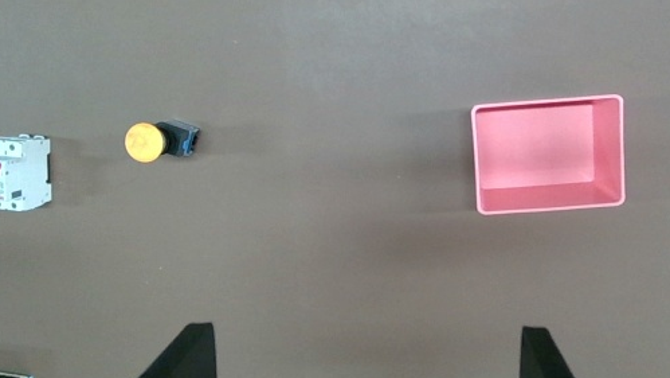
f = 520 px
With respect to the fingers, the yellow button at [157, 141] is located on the left.
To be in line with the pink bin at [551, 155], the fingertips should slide 17.2 cm right.
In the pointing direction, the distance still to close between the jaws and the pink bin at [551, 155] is 40.8 cm.
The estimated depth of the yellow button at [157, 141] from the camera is 50.4 cm.
